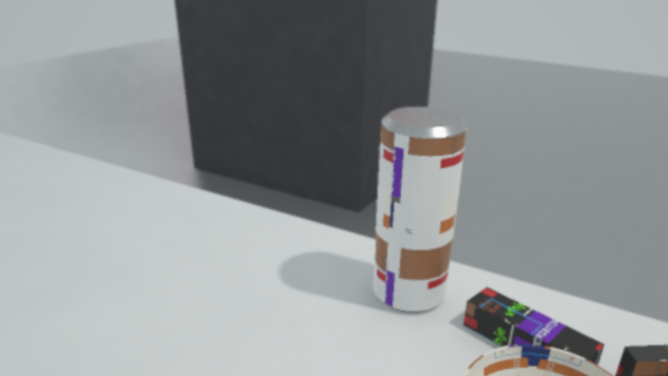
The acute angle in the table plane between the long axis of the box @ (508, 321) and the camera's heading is 43 degrees.
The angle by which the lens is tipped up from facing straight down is 66 degrees.
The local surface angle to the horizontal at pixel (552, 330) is 0 degrees.
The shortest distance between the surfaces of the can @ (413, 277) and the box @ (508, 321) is 22 millimeters.
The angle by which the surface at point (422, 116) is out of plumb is 90 degrees.
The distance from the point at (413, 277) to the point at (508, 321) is 66 millimeters.
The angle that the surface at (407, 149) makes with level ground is 90 degrees.
